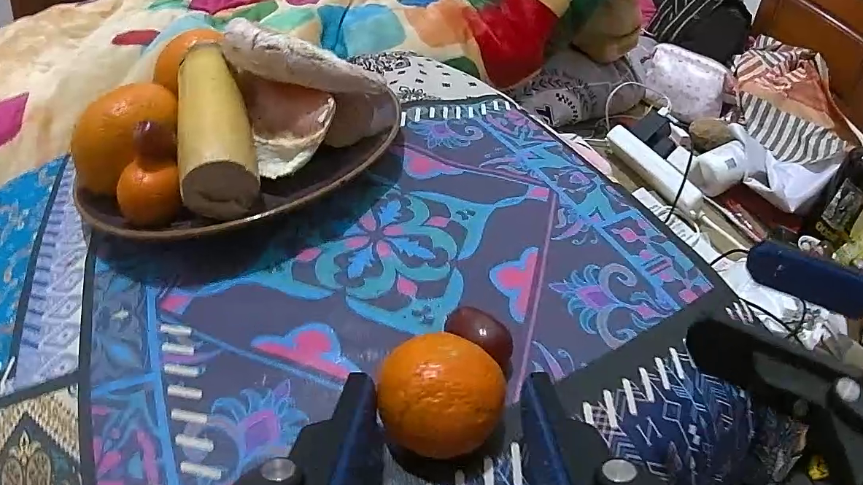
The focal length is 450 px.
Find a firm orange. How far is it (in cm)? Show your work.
Pixel: (439, 389)
Edges: (378, 383), (503, 408)
Size in the image = sqrt((503 - 378)**2 + (408 - 383)**2) = 127 px
Physical size ~ 3.4 cm
Distance from the camera = focal length * physical size / size in the image = 450 * 3.4 / 127 = 12.0 cm
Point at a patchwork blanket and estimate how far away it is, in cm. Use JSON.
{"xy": [484, 1], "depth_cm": 62.0}
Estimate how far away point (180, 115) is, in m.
0.17
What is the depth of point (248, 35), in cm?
17.9
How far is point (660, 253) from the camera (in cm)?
20.7
